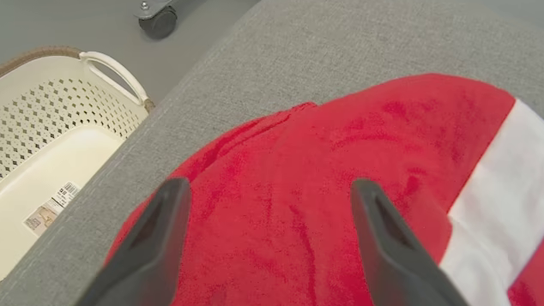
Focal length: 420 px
Which is nearer to us in this shot, the surface at [208, 155] or the surface at [337, 237]?
[1] the surface at [337, 237] [2] the surface at [208, 155]
-> 1
distance from camera to the surface at [208, 239]?
[1] 293 millimetres [2] 127 millimetres [3] 193 millimetres [4] 84 millimetres
-> 3
What's the z-distance of the surface at [384, 173] from the camera?
[1] 104 millimetres [2] 200 millimetres
-> 2
Report the depth value at the surface at [528, 99].
[1] 470 millimetres [2] 261 millimetres
-> 2
